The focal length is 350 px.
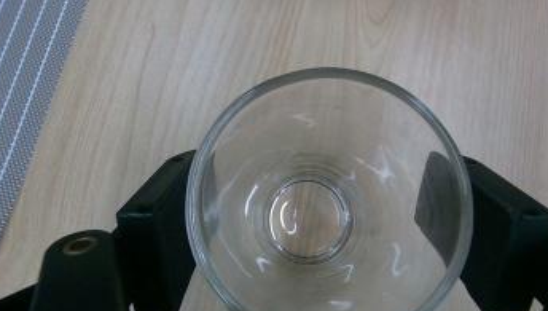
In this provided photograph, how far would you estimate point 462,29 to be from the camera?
0.201 metres

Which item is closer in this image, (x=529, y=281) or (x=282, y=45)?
(x=529, y=281)

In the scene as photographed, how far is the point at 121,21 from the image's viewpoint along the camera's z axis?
213mm

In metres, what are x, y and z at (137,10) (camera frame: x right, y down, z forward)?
(-0.082, -0.088, 0.214)

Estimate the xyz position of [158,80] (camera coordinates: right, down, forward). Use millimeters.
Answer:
(-67, -43, 203)

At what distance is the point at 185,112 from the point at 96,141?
0.052 m

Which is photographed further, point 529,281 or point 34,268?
point 34,268

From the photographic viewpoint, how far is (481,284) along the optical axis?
77 mm

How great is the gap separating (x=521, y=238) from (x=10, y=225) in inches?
8.98

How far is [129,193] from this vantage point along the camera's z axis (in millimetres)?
189

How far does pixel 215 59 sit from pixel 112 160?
8.1 centimetres

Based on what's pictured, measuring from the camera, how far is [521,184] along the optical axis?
181mm

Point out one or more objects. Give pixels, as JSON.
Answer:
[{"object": "clear drinking glass", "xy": [330, 206]}]

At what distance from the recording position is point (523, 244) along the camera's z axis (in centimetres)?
6.8

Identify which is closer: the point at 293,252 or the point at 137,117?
the point at 293,252

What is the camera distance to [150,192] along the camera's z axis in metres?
0.079

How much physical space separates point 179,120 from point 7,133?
0.097 meters

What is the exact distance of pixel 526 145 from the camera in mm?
185
